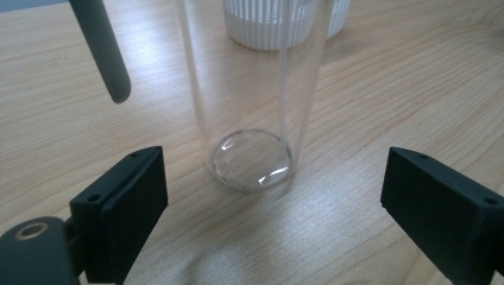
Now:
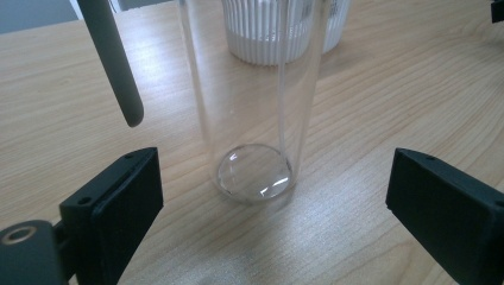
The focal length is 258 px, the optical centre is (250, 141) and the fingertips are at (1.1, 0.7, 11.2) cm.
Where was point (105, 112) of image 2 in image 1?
[94, 95]
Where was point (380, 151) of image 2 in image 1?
[386, 139]
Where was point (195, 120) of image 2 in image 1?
[190, 104]
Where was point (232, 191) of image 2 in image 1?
[228, 178]
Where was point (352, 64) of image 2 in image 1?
[356, 51]
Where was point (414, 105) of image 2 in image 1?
[421, 92]
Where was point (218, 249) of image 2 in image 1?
[211, 239]
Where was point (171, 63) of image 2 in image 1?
[167, 46]
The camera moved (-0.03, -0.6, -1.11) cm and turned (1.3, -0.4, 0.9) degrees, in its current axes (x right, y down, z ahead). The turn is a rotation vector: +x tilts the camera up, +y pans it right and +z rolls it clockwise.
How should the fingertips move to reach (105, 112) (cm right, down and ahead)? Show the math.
Match in image 1: (94, 95)
Lens distortion: small
Corrected for the turn = (94, 95) rotated by (-1.3, 0.4, -0.9) degrees = (96, 104)
Disparity in x = 96 − 105 = -9 px, too small to triangulate
Depth by eye ≈ 22.7 cm
Right of the camera ≈ -12.9 cm
Down from the camera ≈ -2.6 cm
Offset = (right, down, depth) − fingertips = (-12.9, -2.6, 22.7) − (1.1, 0.7, 11.2) = (-14.0, -3.3, 11.5) cm
Would the fingertips close on that exact spot? no
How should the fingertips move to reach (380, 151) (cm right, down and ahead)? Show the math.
Match in image 1: (386, 139)
Lens distortion: small
Corrected for the turn = (386, 139) rotated by (-1.3, 0.4, -0.9) degrees = (388, 143)
Disparity in x = 388 − 380 = 8 px, too small to triangulate
Depth by eye ≈ 18.5 cm
Right of the camera = (x − centre x) × depth / focal length = (380 − 250) × 18.5 / 258 = 9.3 cm
Down from the camera = (y − centre y) × depth / focal length = (151 − 141) × 18.5 / 258 = 0.7 cm
Offset = (right, down, depth) − fingertips = (9.3, 0.7, 18.5) − (1.1, 0.7, 11.2) = (8.2, 0.0, 7.3) cm
Would the fingertips close on that exact spot? no
